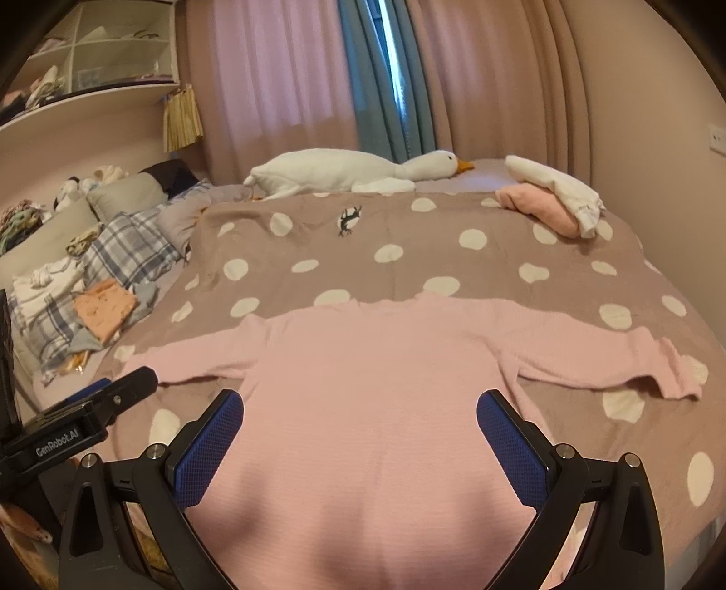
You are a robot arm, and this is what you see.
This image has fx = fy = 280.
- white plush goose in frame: yes
